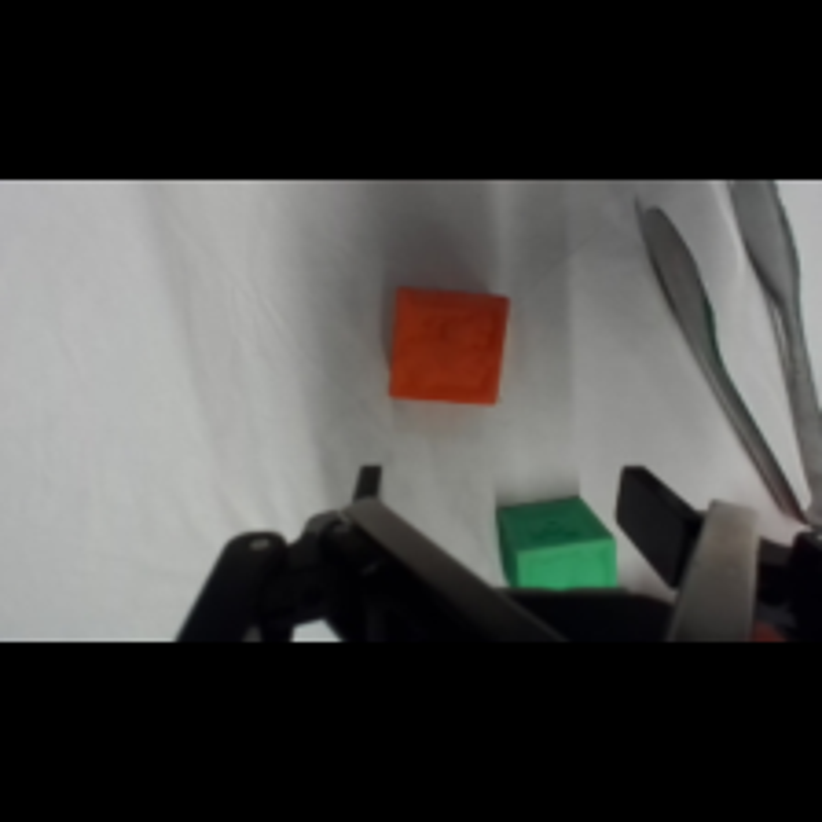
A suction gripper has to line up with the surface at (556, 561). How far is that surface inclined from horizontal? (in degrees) 2
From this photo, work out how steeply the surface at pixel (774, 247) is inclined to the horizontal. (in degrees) 2
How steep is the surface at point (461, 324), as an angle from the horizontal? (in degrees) 1
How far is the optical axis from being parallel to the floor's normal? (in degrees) 13
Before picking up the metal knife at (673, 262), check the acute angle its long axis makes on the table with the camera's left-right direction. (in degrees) 59
